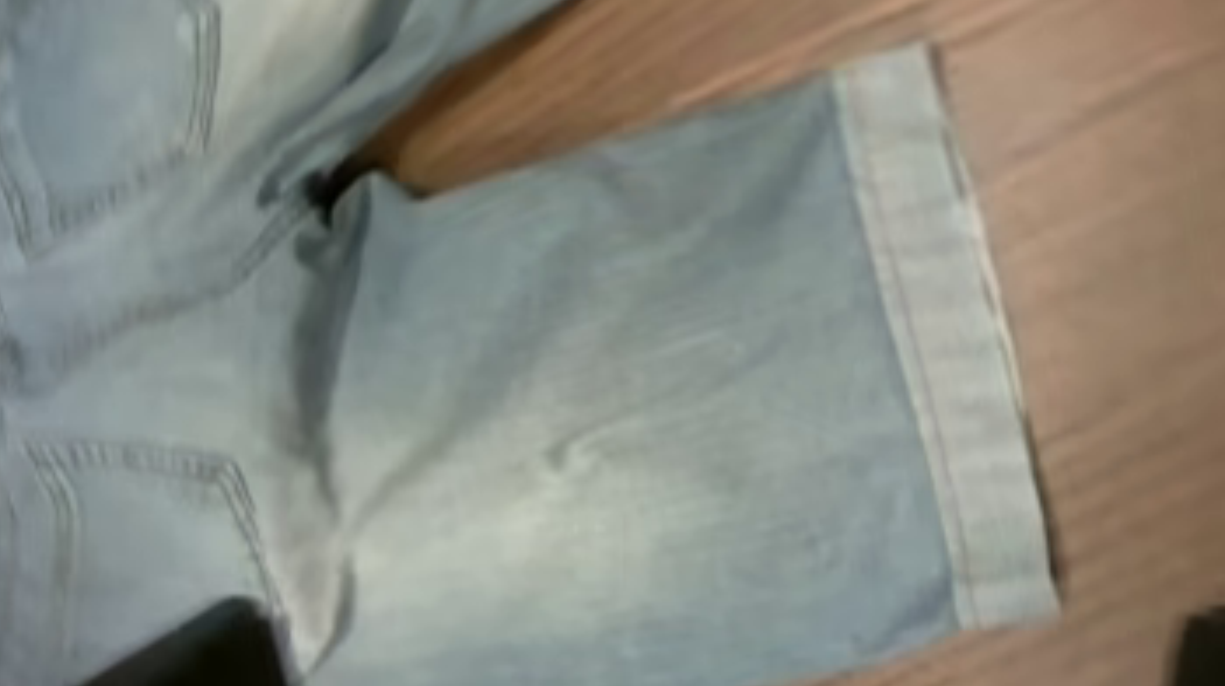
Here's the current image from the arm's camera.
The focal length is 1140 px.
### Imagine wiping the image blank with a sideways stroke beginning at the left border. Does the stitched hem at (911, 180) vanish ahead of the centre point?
no

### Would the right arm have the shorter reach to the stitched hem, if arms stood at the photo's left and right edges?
yes

